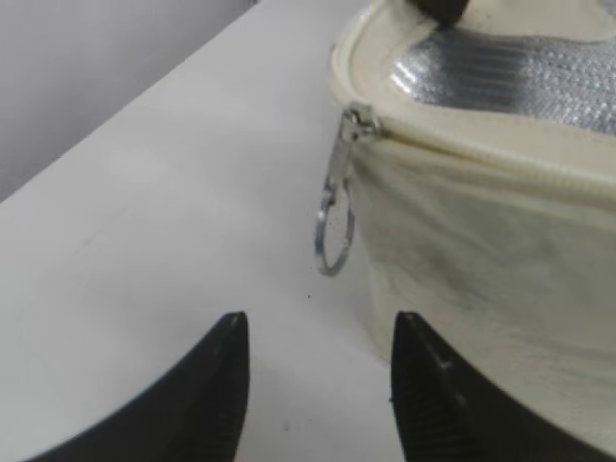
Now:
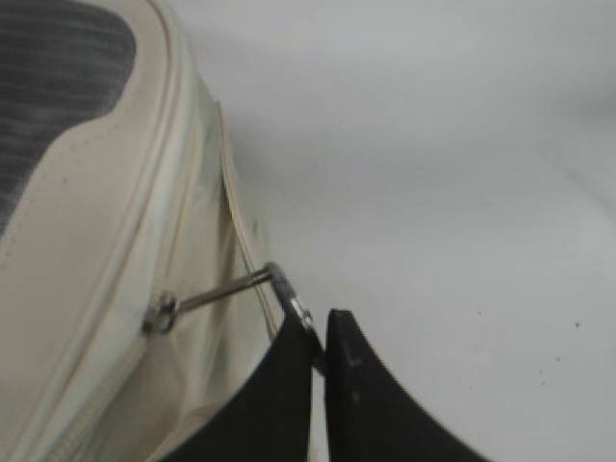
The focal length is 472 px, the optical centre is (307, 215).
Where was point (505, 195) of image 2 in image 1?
out of view
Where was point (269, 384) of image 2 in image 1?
on the gripper
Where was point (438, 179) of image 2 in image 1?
out of view
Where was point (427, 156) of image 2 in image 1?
out of view
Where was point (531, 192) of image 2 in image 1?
out of view
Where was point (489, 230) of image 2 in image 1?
out of view
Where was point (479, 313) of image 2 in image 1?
out of view
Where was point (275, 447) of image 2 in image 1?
on the gripper
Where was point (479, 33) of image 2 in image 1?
out of view
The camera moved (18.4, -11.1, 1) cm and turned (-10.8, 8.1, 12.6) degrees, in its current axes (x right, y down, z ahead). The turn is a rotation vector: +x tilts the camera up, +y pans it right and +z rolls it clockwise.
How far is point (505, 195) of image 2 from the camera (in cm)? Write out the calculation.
Match in image 1: out of view, so can't triangulate
Estimated depth ≈ 24.6 cm
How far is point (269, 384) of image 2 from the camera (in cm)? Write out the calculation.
Match in image 1: it moves with the camera, so can't triangulate
Estimated depth ≈ 8.3 cm
